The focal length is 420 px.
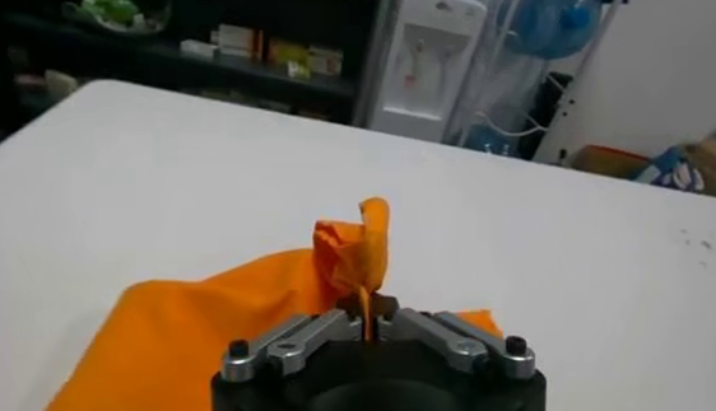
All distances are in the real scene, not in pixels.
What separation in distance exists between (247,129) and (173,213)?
0.195 meters

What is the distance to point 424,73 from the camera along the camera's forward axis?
154.8cm

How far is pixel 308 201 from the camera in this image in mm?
455

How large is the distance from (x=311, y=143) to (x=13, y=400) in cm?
40.6

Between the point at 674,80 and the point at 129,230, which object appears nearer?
the point at 129,230

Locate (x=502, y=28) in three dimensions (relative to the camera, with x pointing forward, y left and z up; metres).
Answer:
(1.502, -0.510, 0.626)

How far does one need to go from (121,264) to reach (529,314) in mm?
357

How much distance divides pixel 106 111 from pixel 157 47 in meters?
1.268

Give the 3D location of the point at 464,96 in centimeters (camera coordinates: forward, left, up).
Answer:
(190.3, -47.4, 49.0)

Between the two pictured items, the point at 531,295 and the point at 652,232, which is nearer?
the point at 531,295

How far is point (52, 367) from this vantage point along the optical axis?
0.254 m

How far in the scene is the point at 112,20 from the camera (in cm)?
151.3

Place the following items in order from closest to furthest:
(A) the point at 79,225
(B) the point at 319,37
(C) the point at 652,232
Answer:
(A) the point at 79,225 < (C) the point at 652,232 < (B) the point at 319,37

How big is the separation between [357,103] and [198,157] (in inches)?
50.73

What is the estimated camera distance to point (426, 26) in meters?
1.426

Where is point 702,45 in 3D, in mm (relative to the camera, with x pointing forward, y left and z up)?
(1842, -1467, 683)

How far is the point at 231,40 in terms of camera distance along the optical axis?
65.98 inches

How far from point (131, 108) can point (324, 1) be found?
1379mm

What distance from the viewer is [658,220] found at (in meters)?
0.604

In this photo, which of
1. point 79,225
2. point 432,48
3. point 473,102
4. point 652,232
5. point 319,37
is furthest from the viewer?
point 473,102

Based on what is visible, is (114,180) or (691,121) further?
(691,121)

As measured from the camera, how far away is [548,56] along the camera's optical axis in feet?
4.921

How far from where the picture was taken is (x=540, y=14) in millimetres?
1424
